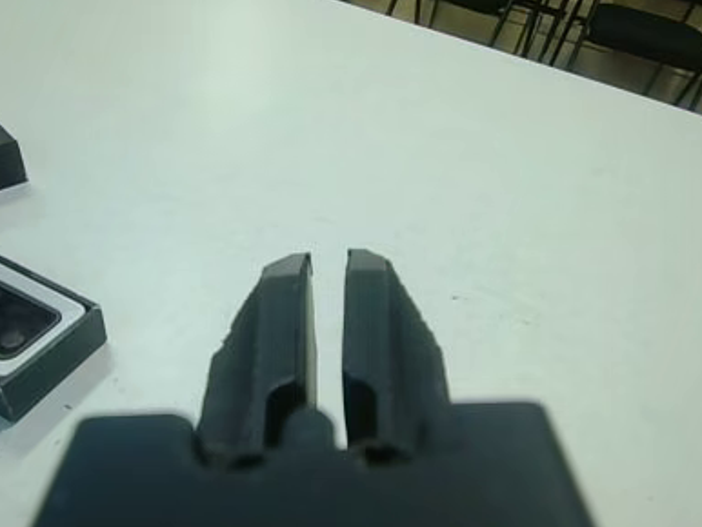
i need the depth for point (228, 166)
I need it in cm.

35.1

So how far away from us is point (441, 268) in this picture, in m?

0.311

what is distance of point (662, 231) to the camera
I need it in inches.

15.1

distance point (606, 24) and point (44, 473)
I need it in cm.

235.7

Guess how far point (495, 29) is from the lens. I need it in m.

2.402

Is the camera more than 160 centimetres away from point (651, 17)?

yes

